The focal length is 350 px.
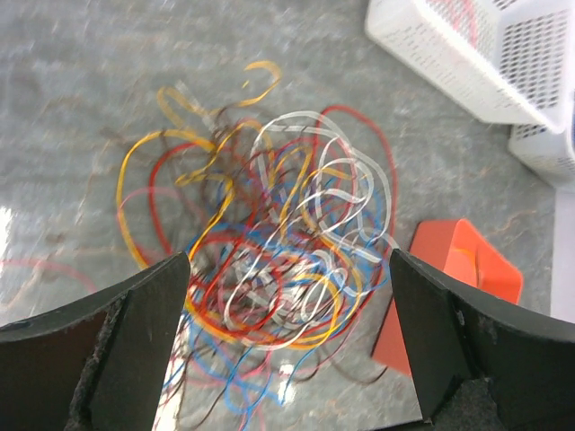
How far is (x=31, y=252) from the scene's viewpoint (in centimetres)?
24.9

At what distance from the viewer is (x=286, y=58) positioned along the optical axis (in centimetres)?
36.6

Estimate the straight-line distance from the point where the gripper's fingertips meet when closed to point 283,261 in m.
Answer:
0.200

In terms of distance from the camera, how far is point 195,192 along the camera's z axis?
31.2 cm

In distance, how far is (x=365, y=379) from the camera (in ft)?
1.365

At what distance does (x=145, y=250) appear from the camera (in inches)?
11.40

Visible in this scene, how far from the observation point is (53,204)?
256mm

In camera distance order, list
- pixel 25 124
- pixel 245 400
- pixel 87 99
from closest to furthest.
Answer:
1. pixel 25 124
2. pixel 87 99
3. pixel 245 400

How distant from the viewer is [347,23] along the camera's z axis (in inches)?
16.24

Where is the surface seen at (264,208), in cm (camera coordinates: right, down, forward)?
(-2.7, -0.8, 34.6)

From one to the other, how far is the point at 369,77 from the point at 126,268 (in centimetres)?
34.5

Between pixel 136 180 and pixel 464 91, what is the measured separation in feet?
1.388

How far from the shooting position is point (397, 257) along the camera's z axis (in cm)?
14.0

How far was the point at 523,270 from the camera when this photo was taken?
62.7cm

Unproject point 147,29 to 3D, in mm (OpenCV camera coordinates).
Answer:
(-122, -158, 293)

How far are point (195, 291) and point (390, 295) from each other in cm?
25.0

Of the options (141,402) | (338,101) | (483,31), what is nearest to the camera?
(141,402)

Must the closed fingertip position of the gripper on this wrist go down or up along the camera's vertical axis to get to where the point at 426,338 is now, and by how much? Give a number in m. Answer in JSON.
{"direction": "down", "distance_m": 0.020}

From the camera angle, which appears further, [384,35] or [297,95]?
[384,35]

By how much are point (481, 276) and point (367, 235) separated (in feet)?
0.814

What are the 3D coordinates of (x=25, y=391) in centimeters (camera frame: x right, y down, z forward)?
(-4.6, 3.0, 6.0)

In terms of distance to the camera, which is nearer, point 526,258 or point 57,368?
point 57,368

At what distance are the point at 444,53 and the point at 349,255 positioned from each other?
0.819ft

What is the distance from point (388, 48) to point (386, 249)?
0.250 m

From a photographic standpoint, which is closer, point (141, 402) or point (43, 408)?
point (43, 408)

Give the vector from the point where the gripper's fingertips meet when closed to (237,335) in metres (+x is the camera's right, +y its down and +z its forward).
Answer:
(-0.045, 0.081, 0.147)

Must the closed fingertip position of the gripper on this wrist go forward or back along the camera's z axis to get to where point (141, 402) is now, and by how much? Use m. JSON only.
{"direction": "back", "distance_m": 0.046}
